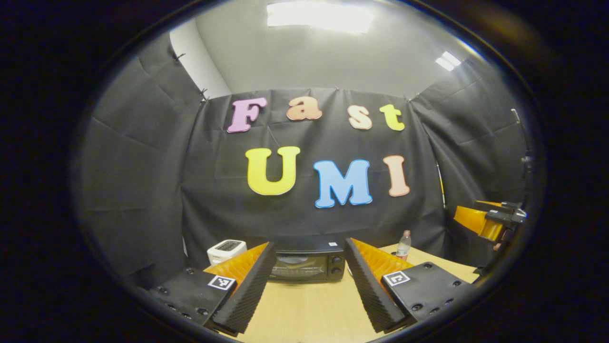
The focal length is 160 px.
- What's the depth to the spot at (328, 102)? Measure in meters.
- 1.053 m.
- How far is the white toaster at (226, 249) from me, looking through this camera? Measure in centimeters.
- 55.4 cm.
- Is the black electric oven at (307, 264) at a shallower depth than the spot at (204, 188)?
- Yes.
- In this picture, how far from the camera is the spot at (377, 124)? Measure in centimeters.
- 102.2 cm.
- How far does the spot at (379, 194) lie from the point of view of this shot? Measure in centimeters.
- 89.9 cm.
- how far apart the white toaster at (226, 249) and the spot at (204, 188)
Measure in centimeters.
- 52.6 cm.
